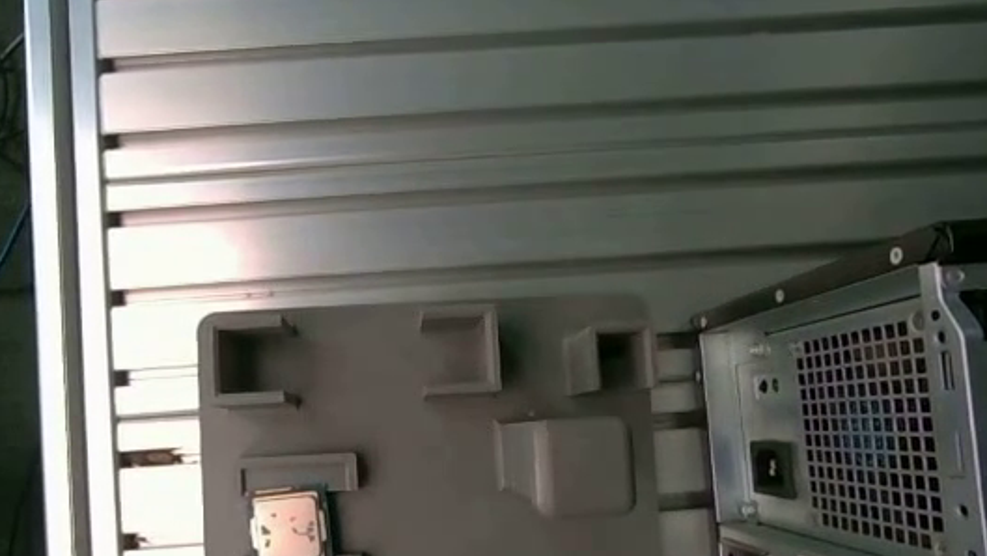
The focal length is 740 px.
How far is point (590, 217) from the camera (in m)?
0.37
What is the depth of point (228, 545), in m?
0.35
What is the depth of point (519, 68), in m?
0.37
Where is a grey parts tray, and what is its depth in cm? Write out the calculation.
Location: (472, 444)
Edges: (206, 524), (655, 504)
Span in the image = sqrt((655 - 206)^2 + (524 - 504)^2) = 449 px
Real span ≈ 21.6 cm
Depth = focal length * real span / span in the image = 740 * 21.6 / 449 = 35.6 cm
